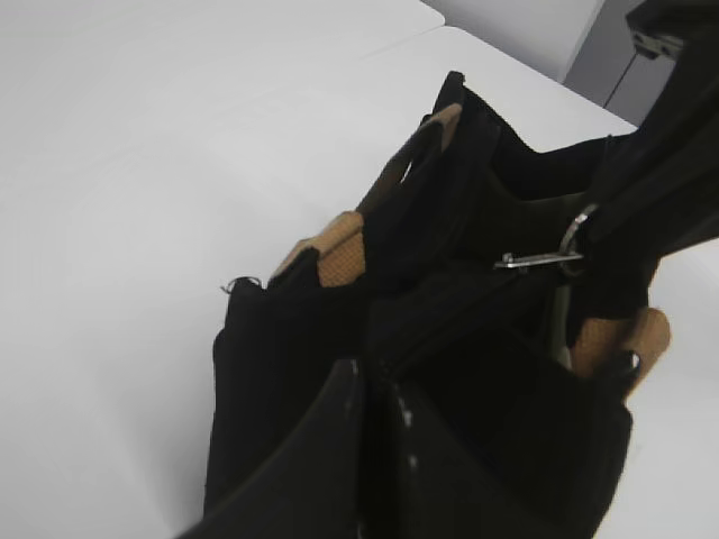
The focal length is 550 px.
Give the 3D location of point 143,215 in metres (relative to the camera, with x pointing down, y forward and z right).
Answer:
(-0.030, 0.428, -0.170)

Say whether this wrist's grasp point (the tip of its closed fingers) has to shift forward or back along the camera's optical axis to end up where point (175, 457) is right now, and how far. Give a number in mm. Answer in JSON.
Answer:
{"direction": "forward", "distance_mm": 203}

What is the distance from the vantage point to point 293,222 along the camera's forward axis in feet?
1.466

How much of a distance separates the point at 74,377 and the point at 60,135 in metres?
0.231

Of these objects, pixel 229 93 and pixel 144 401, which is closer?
pixel 144 401

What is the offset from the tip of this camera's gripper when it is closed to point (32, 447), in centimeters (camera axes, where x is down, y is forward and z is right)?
(7.5, 18.8, -18.6)

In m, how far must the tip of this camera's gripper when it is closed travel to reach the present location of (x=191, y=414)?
0.253

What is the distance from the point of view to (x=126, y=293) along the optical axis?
1.251 feet

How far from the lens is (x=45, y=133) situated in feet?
1.525

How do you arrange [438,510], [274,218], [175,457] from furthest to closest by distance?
1. [274,218]
2. [175,457]
3. [438,510]

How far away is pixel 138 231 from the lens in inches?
16.42

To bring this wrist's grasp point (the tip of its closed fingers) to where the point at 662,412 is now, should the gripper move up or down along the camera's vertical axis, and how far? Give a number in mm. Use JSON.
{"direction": "down", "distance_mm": 77}

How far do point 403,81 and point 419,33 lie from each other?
0.103 metres

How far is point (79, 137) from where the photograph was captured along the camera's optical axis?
1.536ft

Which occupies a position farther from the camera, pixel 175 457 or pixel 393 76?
pixel 393 76

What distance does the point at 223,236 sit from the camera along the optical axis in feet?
1.404

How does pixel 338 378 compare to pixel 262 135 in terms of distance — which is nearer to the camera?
pixel 338 378

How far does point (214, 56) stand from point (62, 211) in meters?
0.247

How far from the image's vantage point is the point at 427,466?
7.8 centimetres

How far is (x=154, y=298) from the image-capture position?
0.384 metres

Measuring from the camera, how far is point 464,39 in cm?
65.5

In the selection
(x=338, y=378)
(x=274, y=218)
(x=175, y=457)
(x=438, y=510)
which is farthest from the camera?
(x=274, y=218)

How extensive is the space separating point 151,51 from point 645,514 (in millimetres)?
580

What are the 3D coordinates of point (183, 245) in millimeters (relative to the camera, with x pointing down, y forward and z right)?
(-7, 417, -135)

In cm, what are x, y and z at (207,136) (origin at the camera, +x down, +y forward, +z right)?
(-10.6, 49.7, -14.0)

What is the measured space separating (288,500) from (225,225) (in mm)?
384

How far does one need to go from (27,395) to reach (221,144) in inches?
10.11
